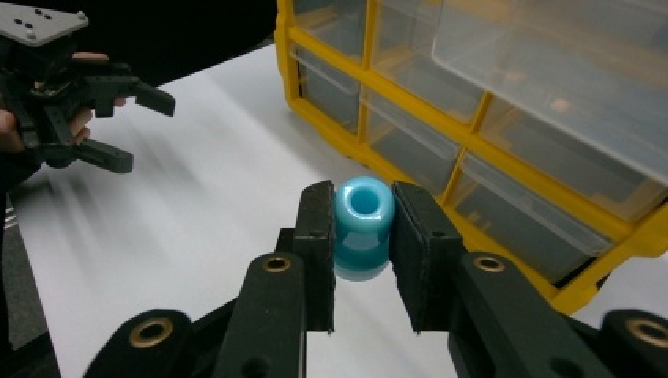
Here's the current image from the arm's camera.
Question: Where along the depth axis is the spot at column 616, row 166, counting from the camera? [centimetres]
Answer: The spot at column 616, row 166 is at a depth of 20.3 centimetres.

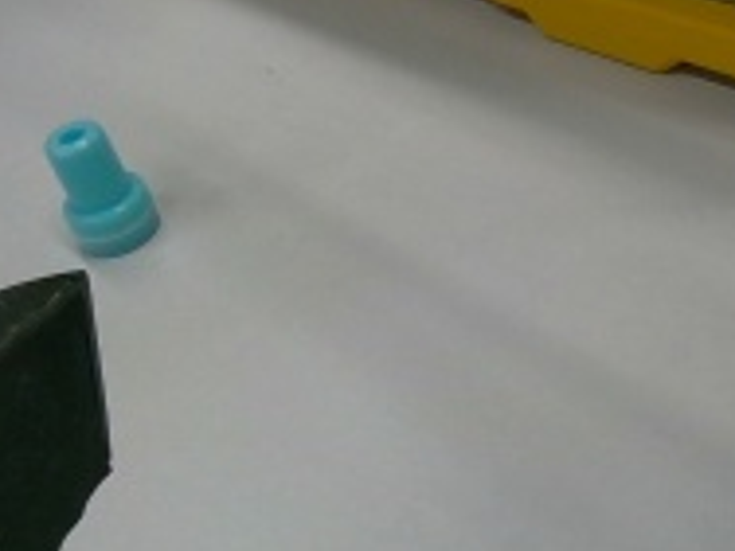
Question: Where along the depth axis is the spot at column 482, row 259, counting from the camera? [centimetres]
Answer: The spot at column 482, row 259 is at a depth of 23.1 centimetres.

